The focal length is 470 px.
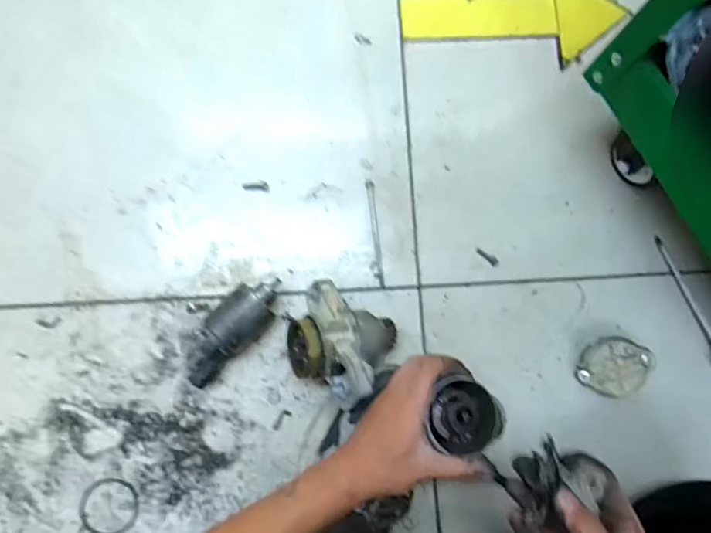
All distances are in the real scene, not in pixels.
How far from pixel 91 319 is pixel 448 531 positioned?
456 millimetres

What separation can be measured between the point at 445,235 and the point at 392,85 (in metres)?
0.198

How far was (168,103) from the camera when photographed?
1.807 ft

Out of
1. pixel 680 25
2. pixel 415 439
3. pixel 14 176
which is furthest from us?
pixel 14 176

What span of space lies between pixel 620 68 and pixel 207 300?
47.4cm

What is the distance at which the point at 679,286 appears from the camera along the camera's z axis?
55.0 cm

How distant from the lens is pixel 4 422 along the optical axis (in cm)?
49.4

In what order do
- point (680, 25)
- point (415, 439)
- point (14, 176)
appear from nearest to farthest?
point (415, 439), point (680, 25), point (14, 176)

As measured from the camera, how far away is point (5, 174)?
532 mm

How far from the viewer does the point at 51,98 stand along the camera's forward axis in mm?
541

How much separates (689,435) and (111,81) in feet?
2.606

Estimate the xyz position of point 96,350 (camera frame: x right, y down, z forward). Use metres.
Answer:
(-0.286, 0.093, 0.515)

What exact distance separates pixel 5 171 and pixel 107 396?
28.3cm

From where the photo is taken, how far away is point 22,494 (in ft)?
1.593

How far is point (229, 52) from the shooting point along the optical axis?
0.563m

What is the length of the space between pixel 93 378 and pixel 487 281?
45.3cm

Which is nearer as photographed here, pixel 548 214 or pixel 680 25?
pixel 680 25

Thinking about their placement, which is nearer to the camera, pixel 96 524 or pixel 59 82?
pixel 96 524

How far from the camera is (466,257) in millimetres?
547

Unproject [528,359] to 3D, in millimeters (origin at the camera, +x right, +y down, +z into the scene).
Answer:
(200, 108, 540)

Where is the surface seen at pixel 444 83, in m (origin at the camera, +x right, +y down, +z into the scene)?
(0.111, -0.228, 0.583)

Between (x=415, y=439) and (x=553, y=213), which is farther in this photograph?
(x=553, y=213)

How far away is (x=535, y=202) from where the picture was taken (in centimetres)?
56.2
